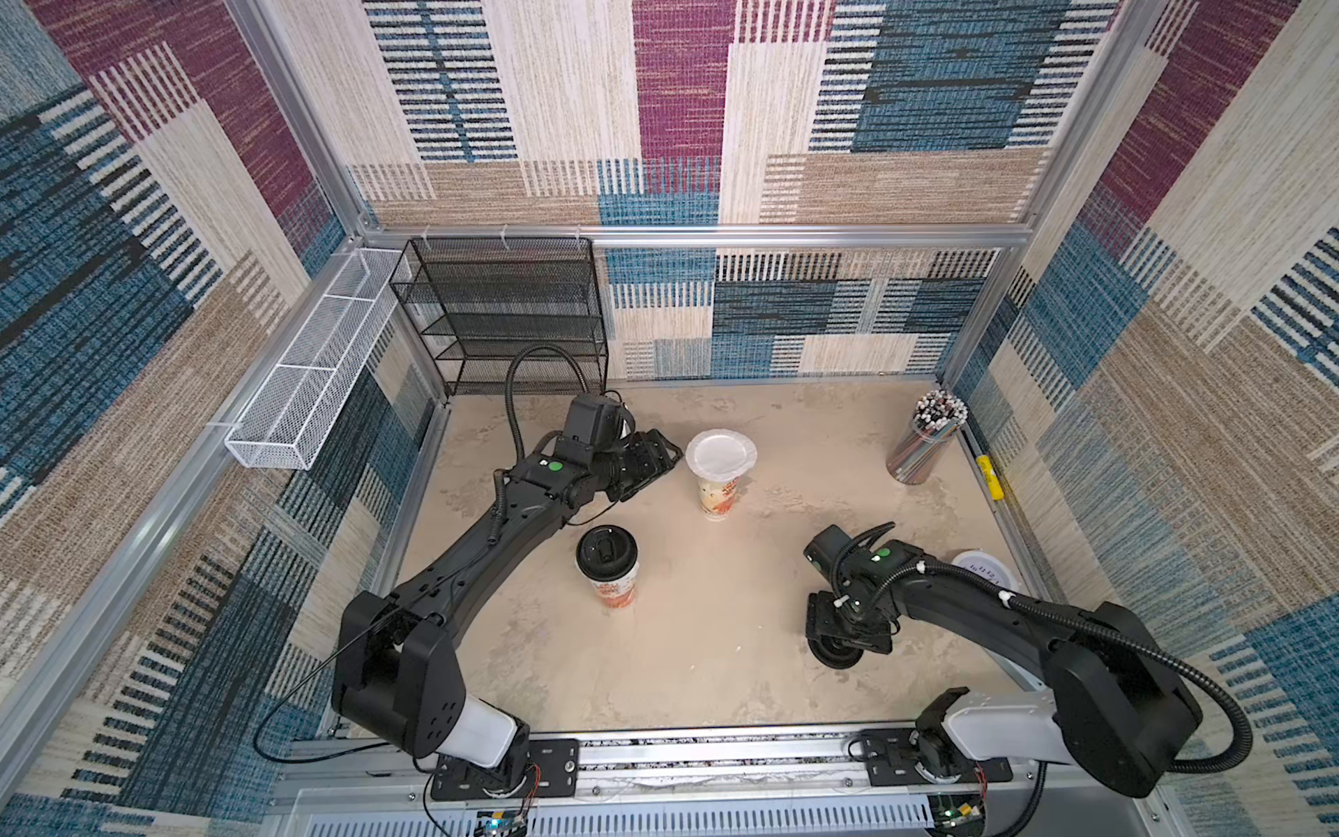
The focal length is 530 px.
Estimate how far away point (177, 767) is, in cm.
60.2
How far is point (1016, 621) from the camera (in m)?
0.49
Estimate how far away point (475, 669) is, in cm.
83.6
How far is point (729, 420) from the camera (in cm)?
115.6
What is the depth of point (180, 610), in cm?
60.8
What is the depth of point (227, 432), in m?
0.64
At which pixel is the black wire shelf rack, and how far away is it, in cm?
(482, 303), 110.3 cm
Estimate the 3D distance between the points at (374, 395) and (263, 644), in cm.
46.1
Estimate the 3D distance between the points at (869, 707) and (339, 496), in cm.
92.0
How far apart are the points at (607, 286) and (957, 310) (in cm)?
74.5
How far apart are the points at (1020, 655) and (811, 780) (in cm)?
39.9
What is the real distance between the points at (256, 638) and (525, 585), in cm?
37.1
